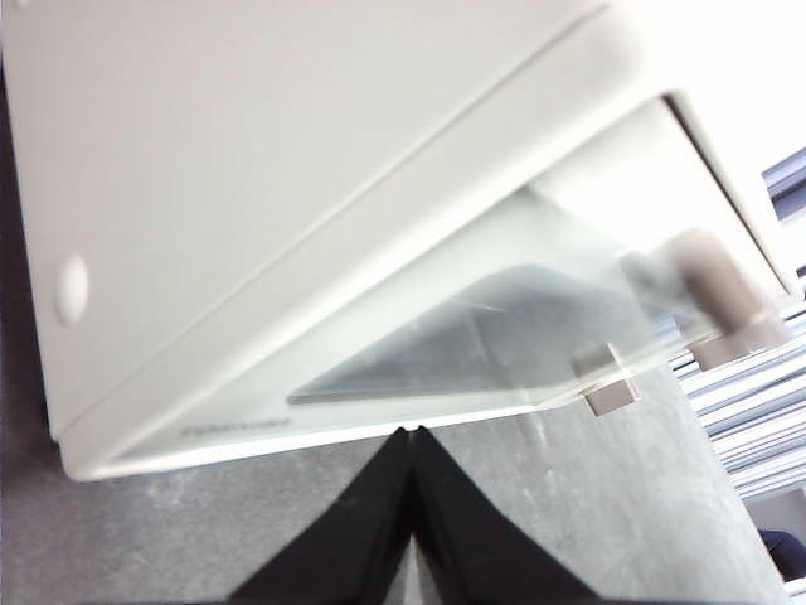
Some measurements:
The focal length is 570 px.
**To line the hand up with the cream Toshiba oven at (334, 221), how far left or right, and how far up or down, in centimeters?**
left: 1.5 and up: 4.9

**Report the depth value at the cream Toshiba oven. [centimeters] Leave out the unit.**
9.9

